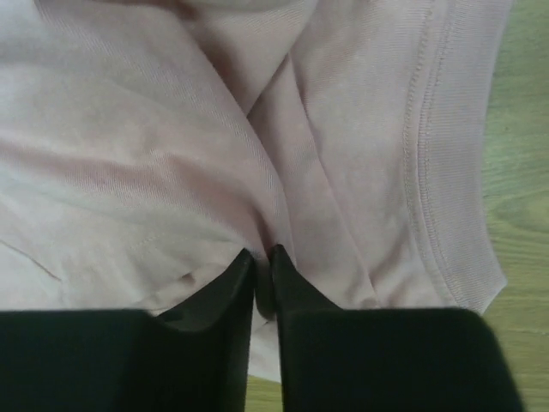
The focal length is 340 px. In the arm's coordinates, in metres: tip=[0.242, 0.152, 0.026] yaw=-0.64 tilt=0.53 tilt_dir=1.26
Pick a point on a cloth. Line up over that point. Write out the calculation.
Cloth: at (177, 135)
Where the gripper would land: (269, 237)
Gap right in the image ≈ -0.033 m
Gap up in the image ≈ 0.051 m
Image right, in the arm's axes = (cos(yaw), sin(yaw)) = (cos(-0.64), sin(-0.64)) = (0.802, -0.597)
Image up, in the arm's axes = (-sin(yaw), cos(yaw)) = (0.597, 0.802)
Move = gap right · image right + gap up · image up = -0.033 · (0.802, -0.597) + 0.051 · (0.597, 0.802) = (0.004, 0.061) m
Target = tip + move = (0.242, 0.152) + (0.004, 0.061) = (0.246, 0.213) m
Length of the move = √(0.004² + 0.061²) = 0.061 m
Lined up to begin with (within 0.02 m)? 0.061 ≥ 0.02, so no
